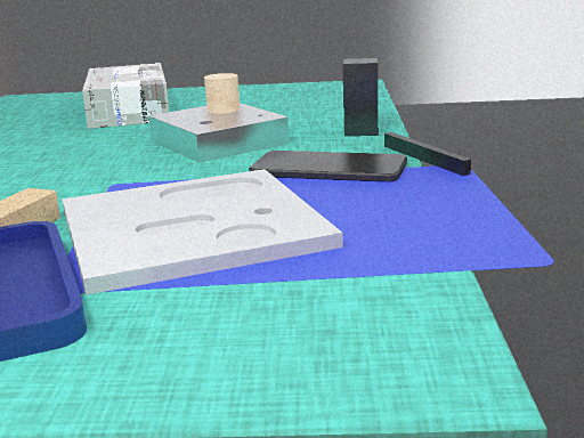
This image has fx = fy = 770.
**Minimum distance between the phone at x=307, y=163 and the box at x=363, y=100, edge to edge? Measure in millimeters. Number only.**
95

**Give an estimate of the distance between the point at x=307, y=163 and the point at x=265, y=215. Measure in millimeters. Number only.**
161

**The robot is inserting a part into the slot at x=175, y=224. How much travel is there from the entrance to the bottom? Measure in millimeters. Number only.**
5

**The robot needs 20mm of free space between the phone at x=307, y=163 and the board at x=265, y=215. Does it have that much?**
no

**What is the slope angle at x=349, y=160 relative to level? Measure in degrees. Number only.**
0

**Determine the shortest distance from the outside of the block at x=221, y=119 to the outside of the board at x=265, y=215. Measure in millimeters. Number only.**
98

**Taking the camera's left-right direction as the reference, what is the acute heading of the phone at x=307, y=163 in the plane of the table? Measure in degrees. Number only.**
16

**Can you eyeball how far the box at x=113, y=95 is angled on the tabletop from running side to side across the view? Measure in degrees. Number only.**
79

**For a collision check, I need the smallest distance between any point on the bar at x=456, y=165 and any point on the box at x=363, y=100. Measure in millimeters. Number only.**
48

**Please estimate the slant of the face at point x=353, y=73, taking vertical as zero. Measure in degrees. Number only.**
0

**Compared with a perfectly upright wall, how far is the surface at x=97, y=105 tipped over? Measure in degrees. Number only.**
0

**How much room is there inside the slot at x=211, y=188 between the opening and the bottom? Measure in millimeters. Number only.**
5

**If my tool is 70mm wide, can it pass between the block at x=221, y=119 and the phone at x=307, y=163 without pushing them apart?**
no

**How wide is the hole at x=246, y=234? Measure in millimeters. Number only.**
45

